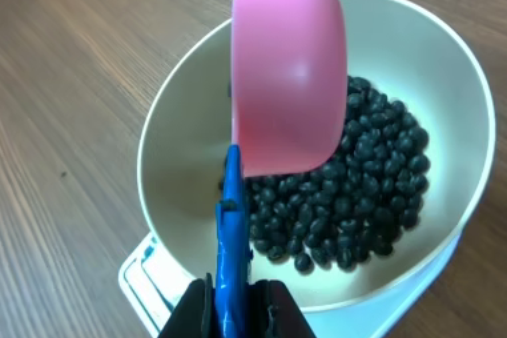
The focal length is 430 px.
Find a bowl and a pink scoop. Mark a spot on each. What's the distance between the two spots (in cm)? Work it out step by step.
Bowl: at (411, 56), depth ≈ 22.3 cm
Pink scoop: at (290, 67), depth ≈ 12.7 cm
Offset in the image plane ≈ 7.7 cm
Depth offset = 22.3 - 12.7 = 9.6 cm
Total distance = √(offset in the image plane² + depth offset²) = √(7.7² + 9.6²) = 12.3 cm
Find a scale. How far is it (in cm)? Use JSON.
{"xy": [349, 329], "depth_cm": 22.7}
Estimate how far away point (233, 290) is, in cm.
7.9
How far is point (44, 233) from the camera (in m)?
0.37
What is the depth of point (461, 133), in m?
0.20
